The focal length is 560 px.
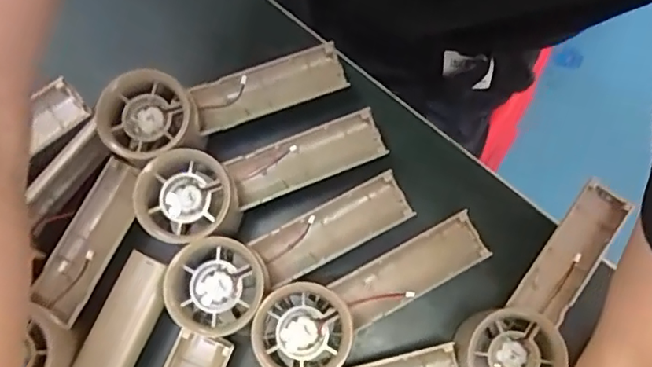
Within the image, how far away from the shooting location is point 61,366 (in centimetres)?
33.8

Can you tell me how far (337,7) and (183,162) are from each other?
0.317 meters

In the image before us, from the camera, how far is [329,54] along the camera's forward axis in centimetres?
38.6

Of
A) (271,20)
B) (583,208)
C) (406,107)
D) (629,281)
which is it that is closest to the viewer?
(629,281)

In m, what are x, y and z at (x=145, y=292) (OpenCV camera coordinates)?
(-0.110, 0.067, 0.344)

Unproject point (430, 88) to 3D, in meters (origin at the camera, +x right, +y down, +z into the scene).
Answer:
(0.107, -0.097, 0.569)

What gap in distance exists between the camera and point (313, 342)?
1.072 feet

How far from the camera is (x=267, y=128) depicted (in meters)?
0.405

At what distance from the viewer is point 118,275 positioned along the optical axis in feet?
1.144

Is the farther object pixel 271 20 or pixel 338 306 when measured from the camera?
pixel 271 20

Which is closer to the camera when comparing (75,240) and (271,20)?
(75,240)

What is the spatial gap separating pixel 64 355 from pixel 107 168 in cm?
11.8

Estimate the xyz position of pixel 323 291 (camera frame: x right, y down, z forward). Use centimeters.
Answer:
(-0.1, 6.5, 32.9)

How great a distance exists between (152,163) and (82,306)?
0.325 feet

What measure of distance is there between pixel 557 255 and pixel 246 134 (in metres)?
0.226

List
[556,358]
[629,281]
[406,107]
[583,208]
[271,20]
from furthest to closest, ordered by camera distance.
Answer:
1. [271,20]
2. [406,107]
3. [583,208]
4. [556,358]
5. [629,281]

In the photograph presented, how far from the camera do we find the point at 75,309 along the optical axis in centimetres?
34.3

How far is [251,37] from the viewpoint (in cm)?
58.3

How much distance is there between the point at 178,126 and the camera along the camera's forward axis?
36.2 centimetres

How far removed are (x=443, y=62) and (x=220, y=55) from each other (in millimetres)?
226

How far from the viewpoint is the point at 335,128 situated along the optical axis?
376 millimetres

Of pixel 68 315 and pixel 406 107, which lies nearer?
pixel 68 315

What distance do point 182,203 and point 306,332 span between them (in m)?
0.109
